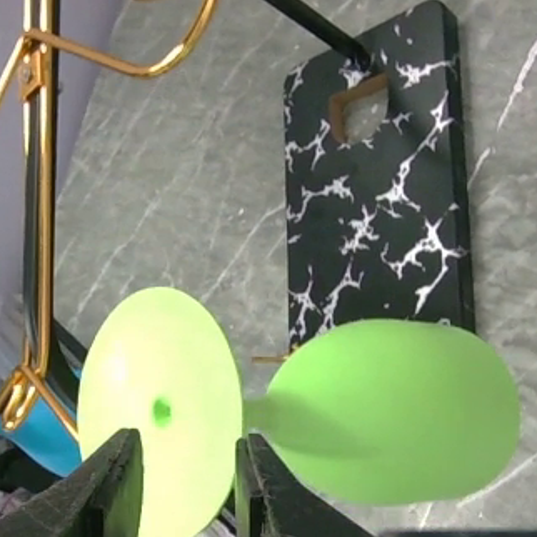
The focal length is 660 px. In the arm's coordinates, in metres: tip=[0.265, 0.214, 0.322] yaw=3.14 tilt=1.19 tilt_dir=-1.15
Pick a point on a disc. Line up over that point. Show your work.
Disc: pixel (159, 371)
Going straight down, the gripper lands at: (503, 441)
Offset right in the image ≈ -0.038 m
Offset up in the image ≈ 0.019 m
Image right, in the arm's axes = (cos(yaw), sin(yaw)) = (cos(3.14), sin(3.14)) = (-1.000, 0.002)
Image up, in the arm's axes = (-sin(yaw), cos(yaw)) = (-0.002, -1.000)
Move = offset right * image right + offset up * image up = -0.038 * (-1.000, 0.002) + 0.019 * (-0.002, -1.000) = (0.038, -0.019) m
New position = tip + move = (0.265, 0.214) + (0.038, -0.019) = (0.303, 0.195) m
Length of the move = sqrt(0.038^2 + (-0.019)^2) = 0.042 m
Lined up to begin with (within 0.02 m)? 0.042 >= 0.02, so no
